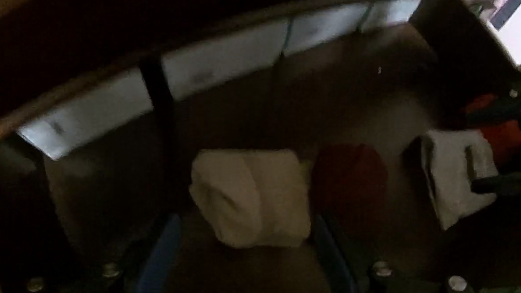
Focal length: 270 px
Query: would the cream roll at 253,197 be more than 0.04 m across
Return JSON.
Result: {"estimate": true}
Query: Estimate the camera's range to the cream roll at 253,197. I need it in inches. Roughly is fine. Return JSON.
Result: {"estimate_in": 5}
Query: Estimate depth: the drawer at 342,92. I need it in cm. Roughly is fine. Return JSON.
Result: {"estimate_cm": 21}
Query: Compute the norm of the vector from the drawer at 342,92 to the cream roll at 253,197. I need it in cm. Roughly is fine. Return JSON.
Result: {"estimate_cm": 13}
